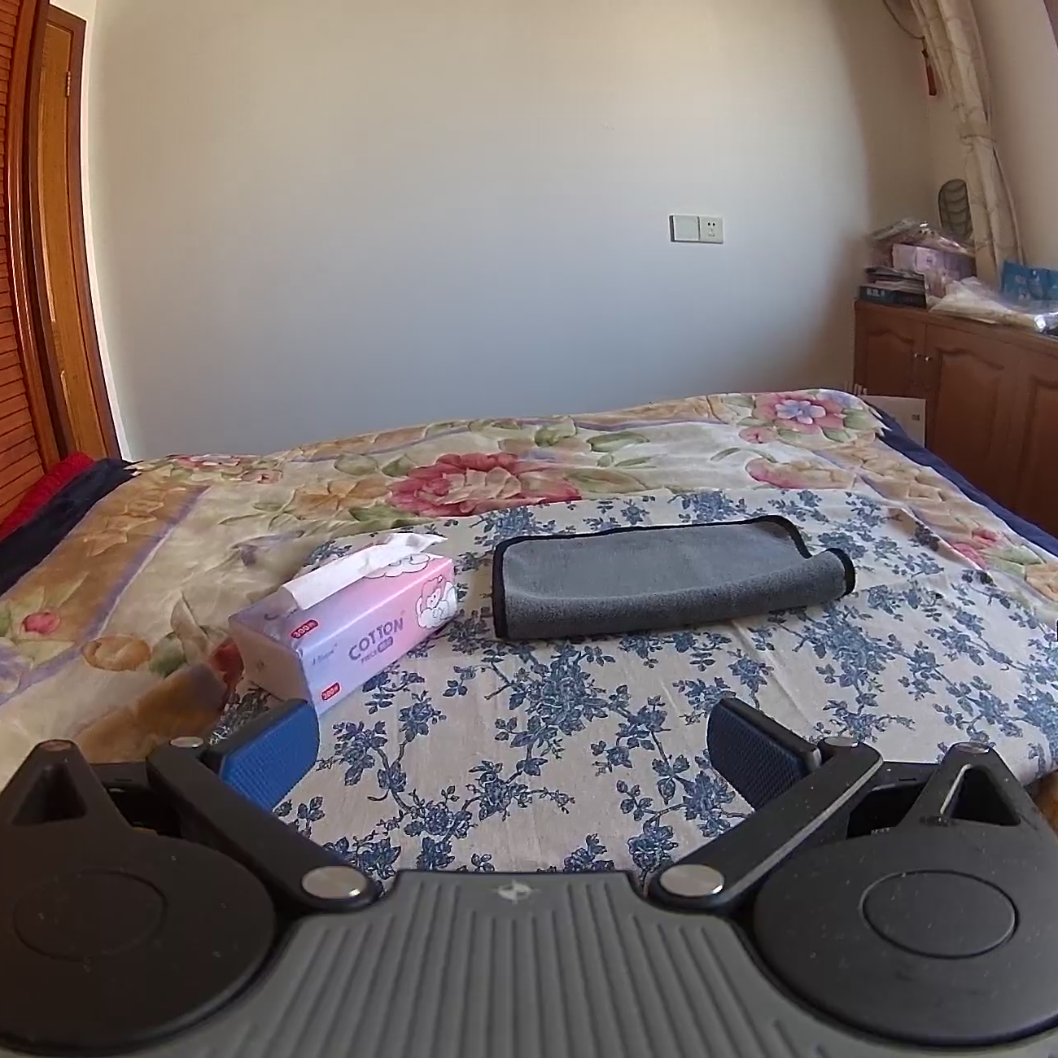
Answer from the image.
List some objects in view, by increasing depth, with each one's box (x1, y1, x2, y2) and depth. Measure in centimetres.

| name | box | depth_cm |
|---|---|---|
| gray cloth | [493, 516, 855, 640] | 50.2 |
| wooden door | [925, 324, 1024, 504] | 122.0 |
| wooden door | [855, 303, 926, 397] | 152.9 |
| white wall socket | [698, 216, 724, 243] | 156.3 |

